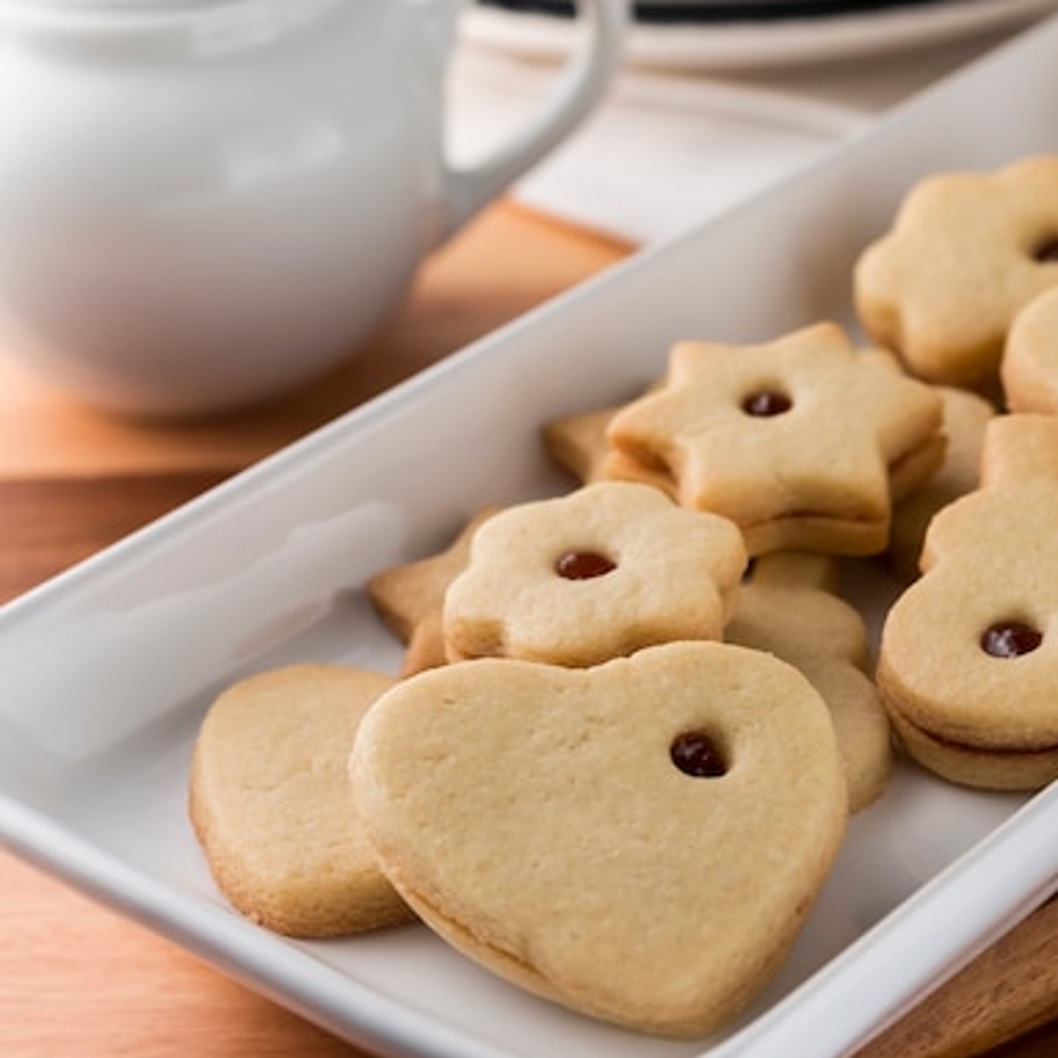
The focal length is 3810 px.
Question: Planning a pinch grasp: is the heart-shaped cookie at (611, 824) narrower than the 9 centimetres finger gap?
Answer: Yes.

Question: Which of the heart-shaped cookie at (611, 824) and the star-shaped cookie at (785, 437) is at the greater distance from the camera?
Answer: The star-shaped cookie.

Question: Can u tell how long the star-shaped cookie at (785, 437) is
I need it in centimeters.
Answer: 4.6 centimetres.

